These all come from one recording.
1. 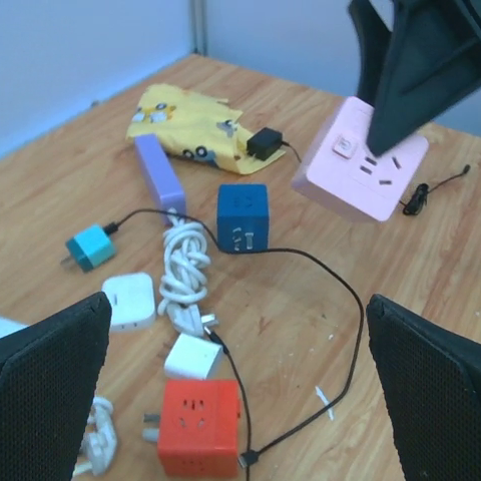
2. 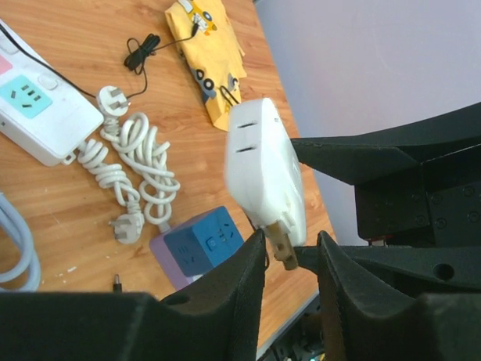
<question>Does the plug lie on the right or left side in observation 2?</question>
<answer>left</answer>
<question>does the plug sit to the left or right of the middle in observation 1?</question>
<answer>left</answer>
